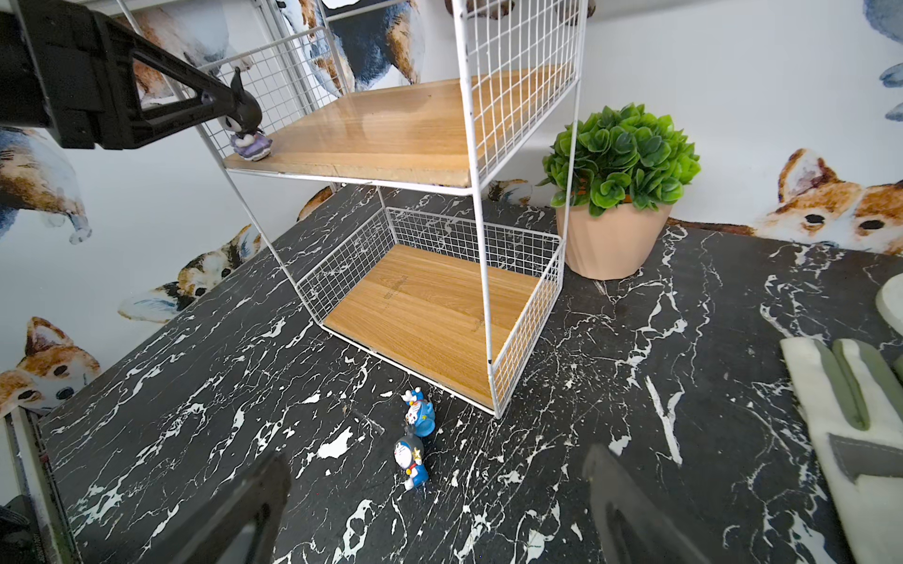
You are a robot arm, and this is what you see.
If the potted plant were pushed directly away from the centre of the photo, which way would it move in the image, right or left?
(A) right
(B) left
A
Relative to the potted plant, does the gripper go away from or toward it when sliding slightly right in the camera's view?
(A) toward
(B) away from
A
